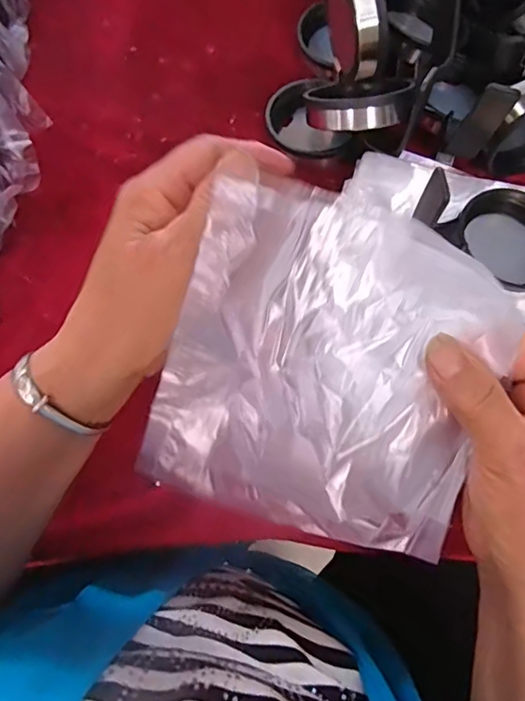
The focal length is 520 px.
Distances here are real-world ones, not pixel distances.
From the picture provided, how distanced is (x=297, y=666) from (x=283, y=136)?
13.37 inches

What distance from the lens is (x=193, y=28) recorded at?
415 mm

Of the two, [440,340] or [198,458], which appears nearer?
[440,340]

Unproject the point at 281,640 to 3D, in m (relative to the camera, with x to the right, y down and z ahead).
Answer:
(0.011, 0.157, 0.297)

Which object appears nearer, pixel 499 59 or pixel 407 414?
pixel 407 414

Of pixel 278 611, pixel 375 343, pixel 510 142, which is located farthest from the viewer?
pixel 510 142

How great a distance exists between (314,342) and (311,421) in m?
0.035

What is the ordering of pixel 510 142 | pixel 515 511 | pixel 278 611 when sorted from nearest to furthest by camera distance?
pixel 515 511, pixel 278 611, pixel 510 142

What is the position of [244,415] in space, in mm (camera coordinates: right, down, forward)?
(-8, 30, 246)

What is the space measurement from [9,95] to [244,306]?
0.270m

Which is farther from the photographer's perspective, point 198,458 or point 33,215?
point 33,215

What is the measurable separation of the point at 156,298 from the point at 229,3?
1.144 feet

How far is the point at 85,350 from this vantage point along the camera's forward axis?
219mm

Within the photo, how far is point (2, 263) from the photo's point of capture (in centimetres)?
35.4

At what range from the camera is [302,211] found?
0.219 m

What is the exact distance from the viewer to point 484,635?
26.0 cm

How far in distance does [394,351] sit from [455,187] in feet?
0.580

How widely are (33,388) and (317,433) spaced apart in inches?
4.82

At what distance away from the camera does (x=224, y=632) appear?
0.293 meters

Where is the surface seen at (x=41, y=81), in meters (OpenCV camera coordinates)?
(-0.175, -0.214, 0.399)

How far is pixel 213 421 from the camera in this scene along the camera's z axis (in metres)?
0.248

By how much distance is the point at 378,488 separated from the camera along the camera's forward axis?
242 millimetres

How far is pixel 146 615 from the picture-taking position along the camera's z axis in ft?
0.928
